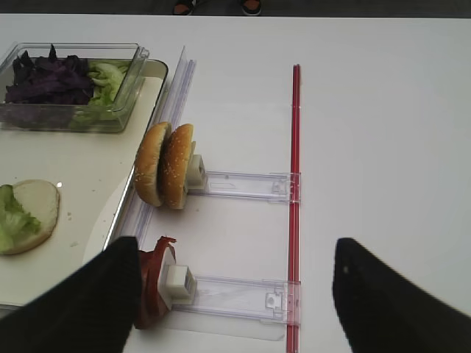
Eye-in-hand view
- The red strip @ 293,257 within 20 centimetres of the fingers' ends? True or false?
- false
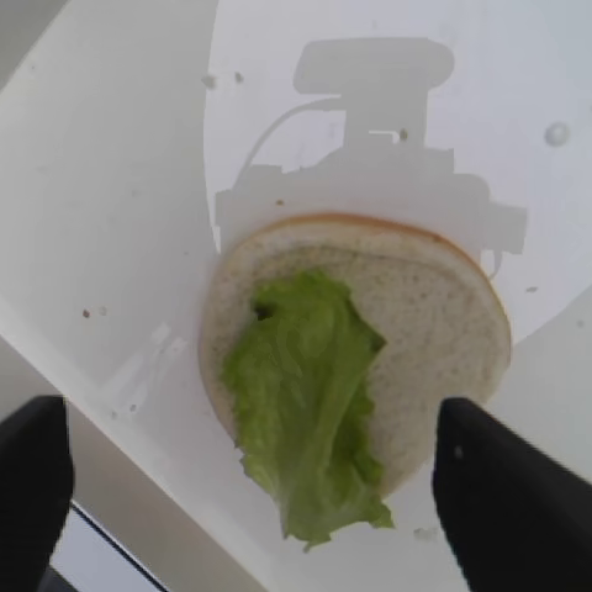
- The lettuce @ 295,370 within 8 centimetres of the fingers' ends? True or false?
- true
